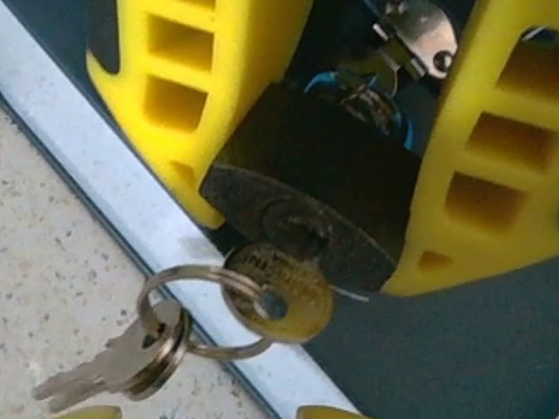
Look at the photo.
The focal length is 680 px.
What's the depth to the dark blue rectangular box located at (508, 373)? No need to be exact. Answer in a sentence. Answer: From where the picture was taken, the dark blue rectangular box located at (508, 373) is about 157 mm away.
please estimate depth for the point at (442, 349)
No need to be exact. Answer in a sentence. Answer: Looking through the camera, the point at (442, 349) is about 153 mm away.
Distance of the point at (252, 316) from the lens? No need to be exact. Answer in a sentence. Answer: The estimated depth of the point at (252, 316) from the camera is 109 mm.
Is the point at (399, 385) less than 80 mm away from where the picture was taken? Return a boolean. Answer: False
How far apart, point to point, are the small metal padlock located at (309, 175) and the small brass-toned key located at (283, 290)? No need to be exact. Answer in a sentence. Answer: The distance of the small metal padlock located at (309, 175) from the small brass-toned key located at (283, 290) is about 21 mm.
